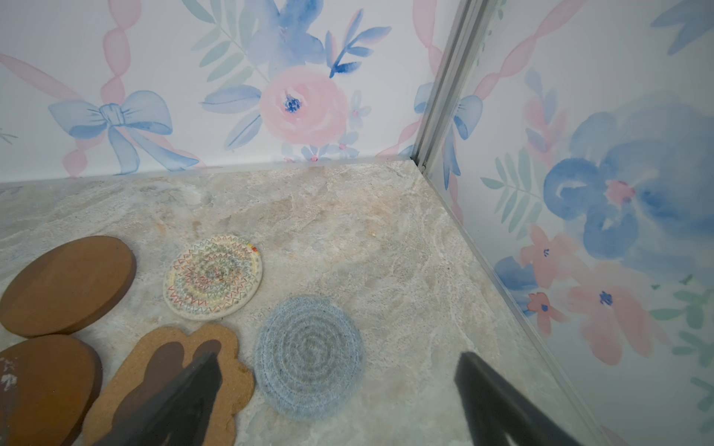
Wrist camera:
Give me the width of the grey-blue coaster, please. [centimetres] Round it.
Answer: ~10 cm
